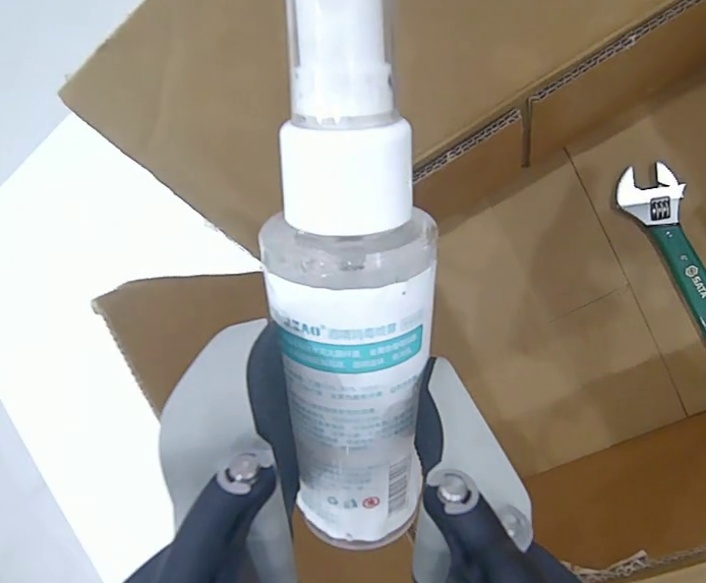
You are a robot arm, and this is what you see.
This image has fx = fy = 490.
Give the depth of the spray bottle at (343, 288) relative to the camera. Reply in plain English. 0.101 m, roughly.
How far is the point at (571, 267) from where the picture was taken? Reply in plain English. Close to 0.372 m.
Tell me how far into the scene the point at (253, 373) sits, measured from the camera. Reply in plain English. Maybe 0.107 m.
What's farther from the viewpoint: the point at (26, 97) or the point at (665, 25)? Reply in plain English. The point at (26, 97) is more distant.
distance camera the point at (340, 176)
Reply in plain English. Looks like 0.097 m.
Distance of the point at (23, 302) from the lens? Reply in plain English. Somewhere near 0.550 m.
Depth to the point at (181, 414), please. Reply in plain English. Somewhere near 0.098 m.
